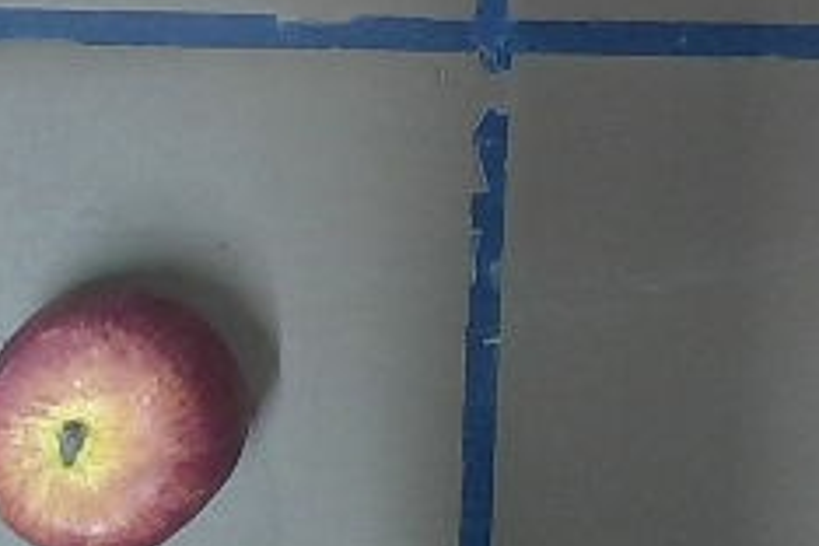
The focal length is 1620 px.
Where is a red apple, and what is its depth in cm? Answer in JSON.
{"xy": [110, 407], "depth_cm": 43.0}
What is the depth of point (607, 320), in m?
0.487
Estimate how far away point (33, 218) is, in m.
0.485
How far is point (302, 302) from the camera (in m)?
0.488
